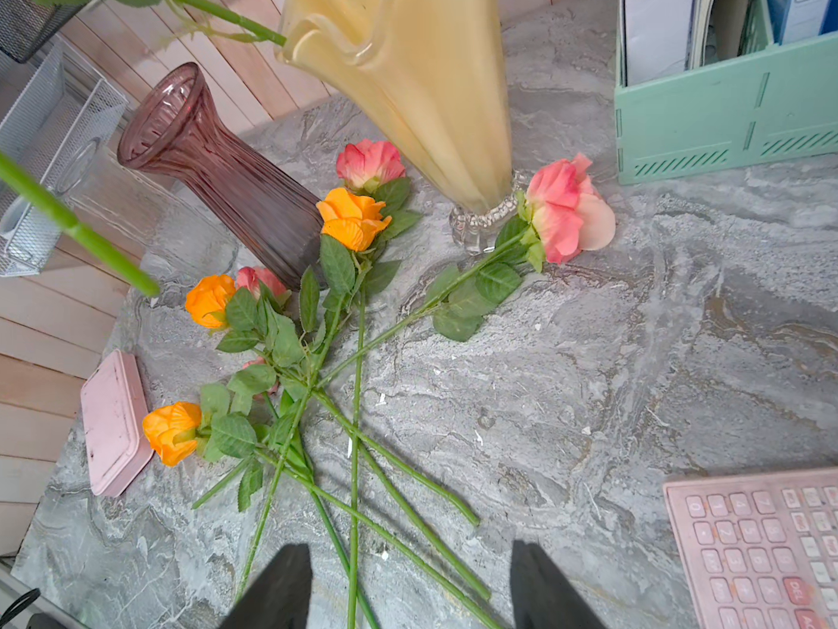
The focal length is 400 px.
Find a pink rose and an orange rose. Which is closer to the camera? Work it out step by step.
Pink rose: pixel (573, 217), depth ≈ 30.0 cm
Orange rose: pixel (171, 423), depth ≈ 45.0 cm
Comparison: 30.0 < 45.0
Closer to the camera: pink rose
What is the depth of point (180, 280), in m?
0.656
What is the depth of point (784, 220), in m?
0.281
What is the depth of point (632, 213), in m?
0.335
